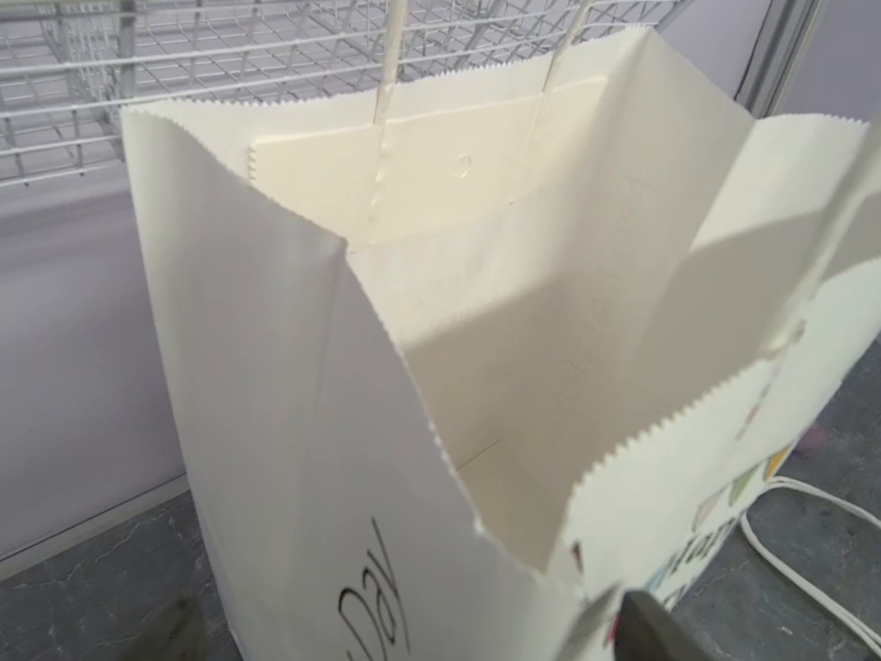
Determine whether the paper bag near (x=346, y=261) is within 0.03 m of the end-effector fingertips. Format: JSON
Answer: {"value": false}
